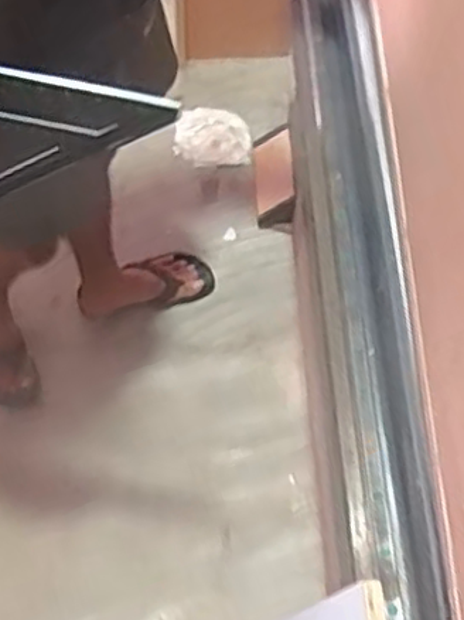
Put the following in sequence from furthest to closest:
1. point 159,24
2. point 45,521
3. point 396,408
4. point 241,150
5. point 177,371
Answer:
1. point 241,150
2. point 177,371
3. point 45,521
4. point 159,24
5. point 396,408

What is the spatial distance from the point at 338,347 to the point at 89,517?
66.7 centimetres

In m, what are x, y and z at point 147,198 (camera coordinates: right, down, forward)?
(-0.189, -0.245, 1.849)

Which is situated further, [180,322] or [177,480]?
[180,322]

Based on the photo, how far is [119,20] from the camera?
3.193ft

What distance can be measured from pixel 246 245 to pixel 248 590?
2.339 ft

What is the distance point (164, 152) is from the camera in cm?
189.7

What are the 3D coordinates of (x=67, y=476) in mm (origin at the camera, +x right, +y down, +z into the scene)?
(-305, 308, 1510)

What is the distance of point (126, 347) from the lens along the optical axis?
5.415ft

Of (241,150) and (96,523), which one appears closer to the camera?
(96,523)

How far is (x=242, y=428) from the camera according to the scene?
1553 mm

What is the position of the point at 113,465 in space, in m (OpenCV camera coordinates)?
(-0.220, 0.289, 1.523)

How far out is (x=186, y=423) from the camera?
1562 mm

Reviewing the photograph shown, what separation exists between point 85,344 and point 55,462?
0.25 m

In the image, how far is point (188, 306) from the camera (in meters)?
1.70

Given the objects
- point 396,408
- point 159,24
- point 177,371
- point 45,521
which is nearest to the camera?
point 396,408

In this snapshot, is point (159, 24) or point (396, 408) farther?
point (159, 24)

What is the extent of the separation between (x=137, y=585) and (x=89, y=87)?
0.97 meters

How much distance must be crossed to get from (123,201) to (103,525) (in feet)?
2.39

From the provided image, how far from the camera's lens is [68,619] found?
4.559 feet

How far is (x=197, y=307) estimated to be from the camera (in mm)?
1698

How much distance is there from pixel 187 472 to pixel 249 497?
124mm

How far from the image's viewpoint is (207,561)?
1439mm
